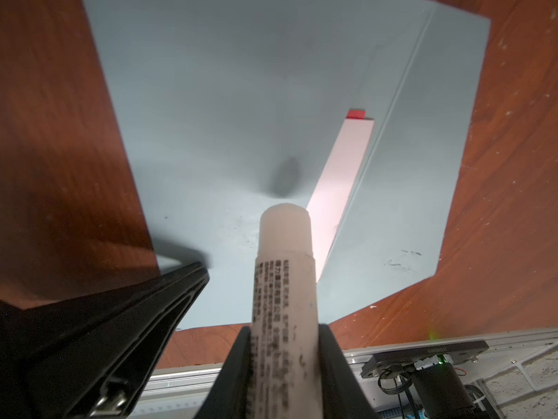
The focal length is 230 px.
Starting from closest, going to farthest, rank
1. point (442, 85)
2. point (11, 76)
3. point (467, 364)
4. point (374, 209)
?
point (11, 76) < point (442, 85) < point (374, 209) < point (467, 364)

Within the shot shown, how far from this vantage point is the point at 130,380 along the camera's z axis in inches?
5.09

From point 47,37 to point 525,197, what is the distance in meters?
0.26

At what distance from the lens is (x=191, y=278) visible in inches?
5.55

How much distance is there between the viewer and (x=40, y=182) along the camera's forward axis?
0.11m

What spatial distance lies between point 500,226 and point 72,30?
262mm

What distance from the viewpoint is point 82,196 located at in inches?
4.44

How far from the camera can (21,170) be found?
101 millimetres

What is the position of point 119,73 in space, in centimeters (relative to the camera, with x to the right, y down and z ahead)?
(-5.6, -4.5, 8.3)

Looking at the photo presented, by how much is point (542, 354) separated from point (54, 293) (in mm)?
779

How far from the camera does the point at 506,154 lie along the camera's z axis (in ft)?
0.43

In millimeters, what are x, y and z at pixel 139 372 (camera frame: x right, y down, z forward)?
(-76, 83, 132)

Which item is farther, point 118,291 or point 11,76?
point 118,291

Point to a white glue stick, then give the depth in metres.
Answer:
(284, 276), 0.088 metres

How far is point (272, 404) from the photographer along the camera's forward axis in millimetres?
60

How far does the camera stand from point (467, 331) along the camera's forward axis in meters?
0.33

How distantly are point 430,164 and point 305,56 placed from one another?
0.297 ft

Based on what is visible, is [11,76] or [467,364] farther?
[467,364]
